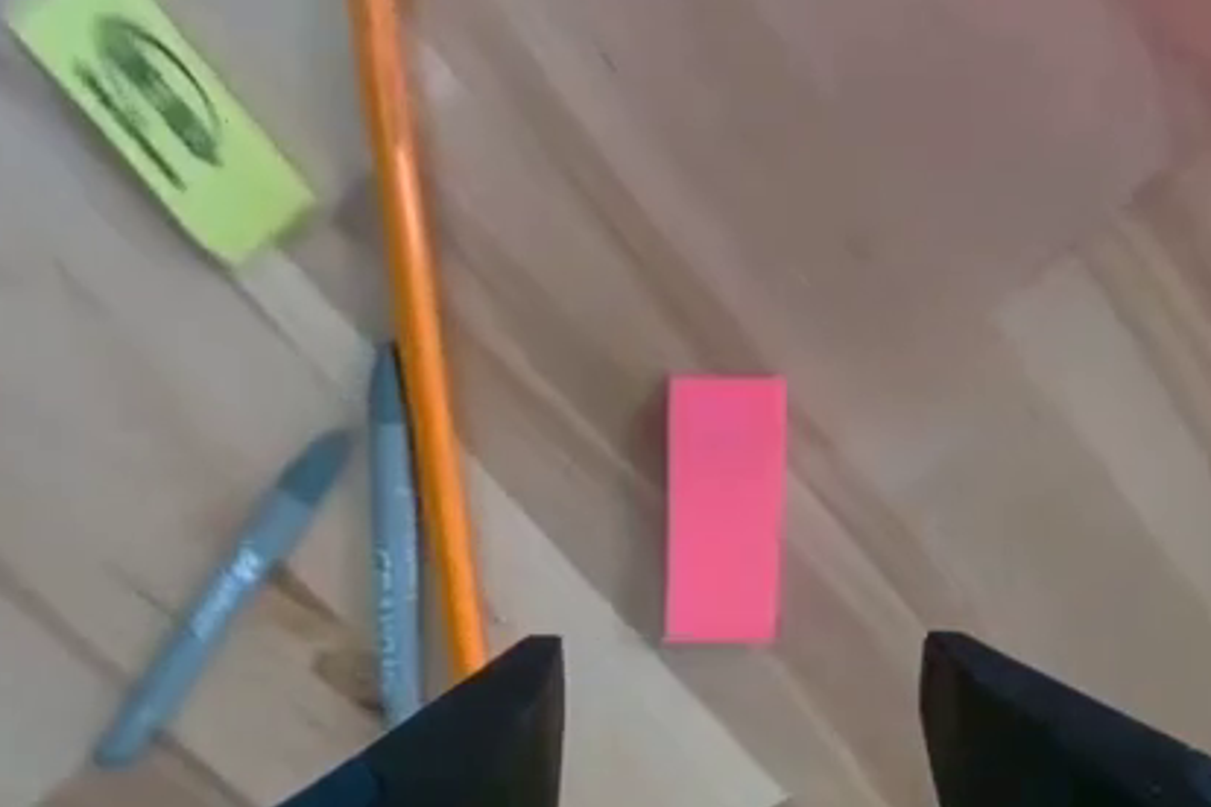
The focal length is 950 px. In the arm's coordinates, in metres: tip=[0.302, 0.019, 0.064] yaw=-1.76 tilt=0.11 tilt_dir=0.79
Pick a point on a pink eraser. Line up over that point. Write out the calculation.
Pink eraser: at (726, 425)
Where the gripper would land: (753, 499)
Offset right in the picture ≈ -0.005 m
Offset up in the picture ≈ 0.014 m
Picture right, in the arm's axes = (cos(yaw), sin(yaw)) = (cos(-1.76), sin(-1.76)) = (-0.188, -0.982)
Picture up, in the arm's axes = (-sin(yaw), cos(yaw)) = (0.982, -0.188)
Move = offset right × picture right + offset up × picture up = -0.005 × (-0.188, -0.982) + 0.014 × (0.982, -0.188) = (0.015, 0.002) m
Target = tip + move = (0.302, 0.019) + (0.015, 0.002) = (0.317, 0.021) m
Length of the move = √(0.015² + 0.002²) = 0.015 m
Lined up already (within 0.02 m)? 0.015 < 0.02, so yes
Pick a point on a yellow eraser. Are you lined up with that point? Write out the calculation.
Yellow eraser: at (97, 30)
Where the gripper would land: (753, 499)
Offset right in the picture ≈ -0.110 m
Offset up in the picture ≈ 0.080 m
Picture right, in the arm's axes = (cos(yaw), sin(yaw)) = (cos(-1.76), sin(-1.76)) = (-0.188, -0.982)
Picture up, in the arm's axes = (-sin(yaw), cos(yaw)) = (0.982, -0.188)
Move = offset right × picture right + offset up × picture up = -0.110 × (-0.188, -0.982) + 0.080 × (0.982, -0.188) = (0.099, 0.093) m
Target = tip + move = (0.302, 0.019) + (0.099, 0.093) = (0.401, 0.112) m
Length of the move = √(0.099² + 0.093²) = 0.136 m
Lined up (within 0.02 m)? 0.136 ≥ 0.02, so no
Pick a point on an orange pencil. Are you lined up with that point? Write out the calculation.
Orange pencil: at (454, 536)
Where the gripper would land: (753, 499)
Offset right in the picture ≈ -0.056 m
Offset up in the picture ≈ -0.007 m
Picture right, in the arm's axes = (cos(yaw), sin(yaw)) = (cos(-1.76), sin(-1.76)) = (-0.188, -0.982)
Picture up, in the arm's axes = (-sin(yaw), cos(yaw)) = (0.982, -0.188)
Move = offset right × picture right + offset up × picture up = -0.056 × (-0.188, -0.982) + (-0.007) × (0.982, -0.188) = (0.004, 0.056) m
Target = tip + move = (0.302, 0.019) + (0.004, 0.056) = (0.306, 0.075) m
Length of the move = √(0.004² + 0.056²) = 0.056 m
Lined up (within 0.02 m)? 0.056 ≥ 0.02, so no
